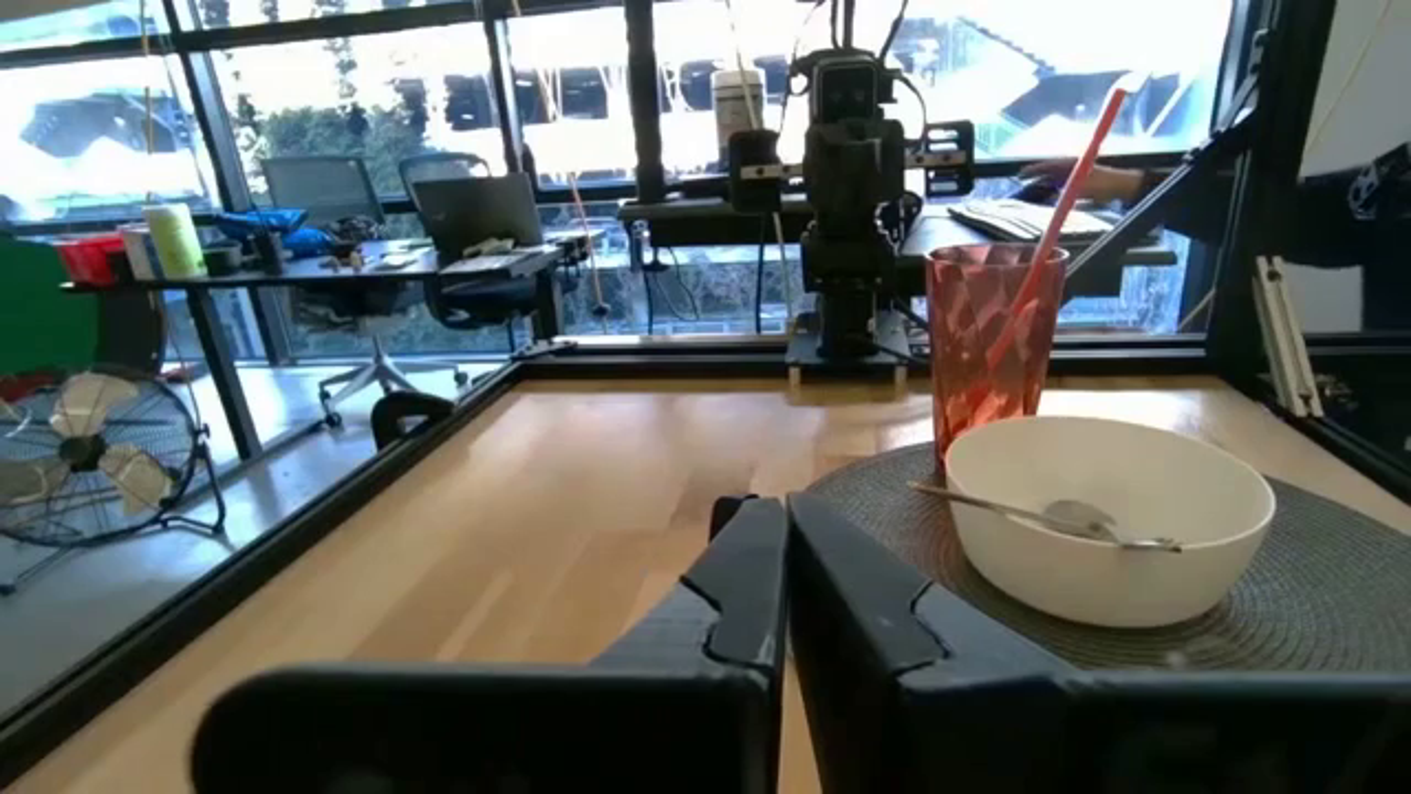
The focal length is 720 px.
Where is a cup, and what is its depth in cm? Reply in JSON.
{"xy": [986, 389], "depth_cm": 48.9}
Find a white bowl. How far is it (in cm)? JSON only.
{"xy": [1178, 492], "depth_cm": 39.4}
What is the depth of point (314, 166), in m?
3.301
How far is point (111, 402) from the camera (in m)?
2.468
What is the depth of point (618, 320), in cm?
311.8
